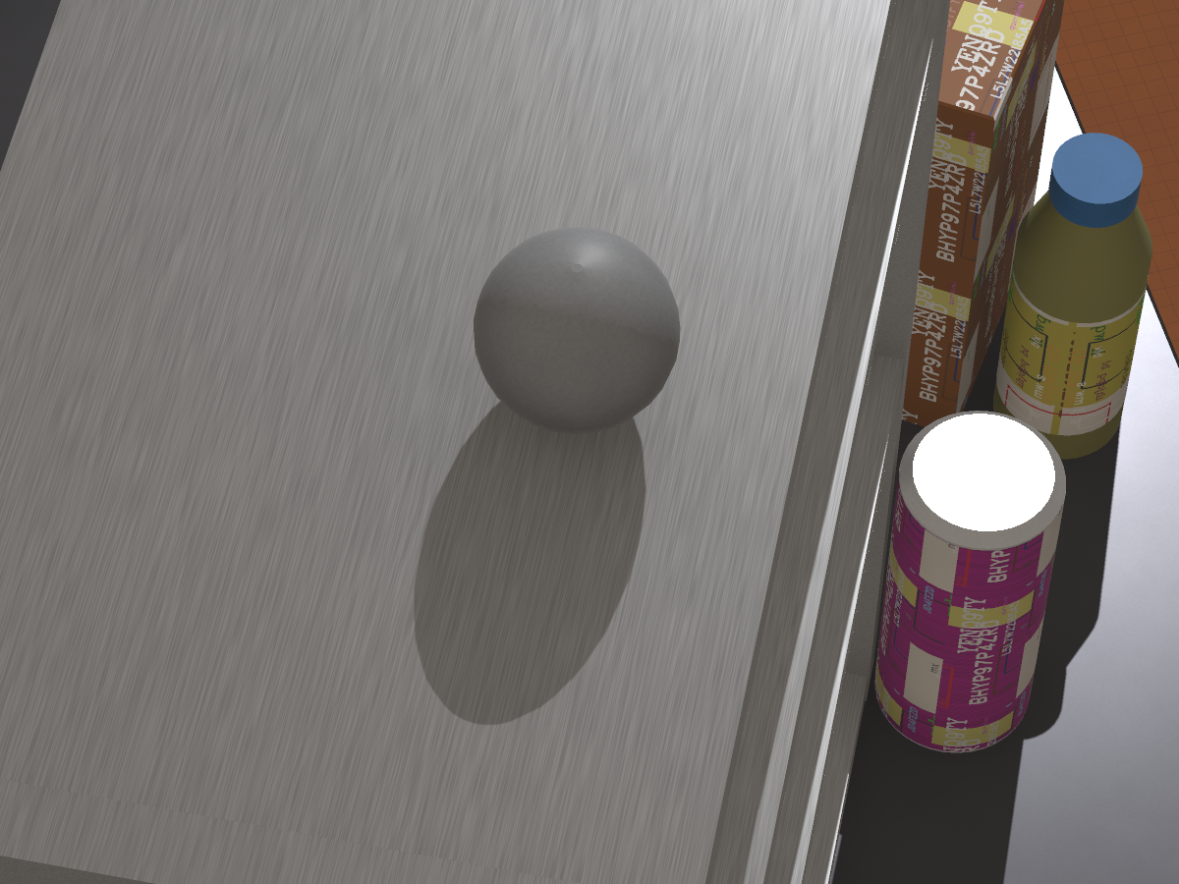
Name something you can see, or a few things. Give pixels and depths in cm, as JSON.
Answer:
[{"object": "can", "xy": [968, 580], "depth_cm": 135.8}, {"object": "ball", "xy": [577, 330], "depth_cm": 80.4}]

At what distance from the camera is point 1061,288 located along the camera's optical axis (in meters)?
1.44

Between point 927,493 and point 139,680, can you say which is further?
point 927,493

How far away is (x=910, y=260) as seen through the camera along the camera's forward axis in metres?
1.26

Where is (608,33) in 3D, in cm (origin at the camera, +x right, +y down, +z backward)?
(0.4, -8.5, -89.2)

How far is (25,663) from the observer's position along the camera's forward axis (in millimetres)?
804

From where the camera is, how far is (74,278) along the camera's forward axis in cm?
85.5

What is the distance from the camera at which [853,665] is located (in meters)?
1.45

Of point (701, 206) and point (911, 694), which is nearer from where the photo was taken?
point (701, 206)

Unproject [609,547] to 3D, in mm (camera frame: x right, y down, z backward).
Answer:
(4, 20, -819)

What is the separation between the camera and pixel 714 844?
0.79 meters

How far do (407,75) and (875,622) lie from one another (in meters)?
0.57

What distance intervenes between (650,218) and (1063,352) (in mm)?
621

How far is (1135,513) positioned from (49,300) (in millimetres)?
722

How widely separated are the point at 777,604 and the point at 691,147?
0.610 ft

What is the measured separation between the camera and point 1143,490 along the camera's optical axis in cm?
151.2

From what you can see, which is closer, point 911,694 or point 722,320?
point 722,320

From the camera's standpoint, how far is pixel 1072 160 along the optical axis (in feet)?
4.66
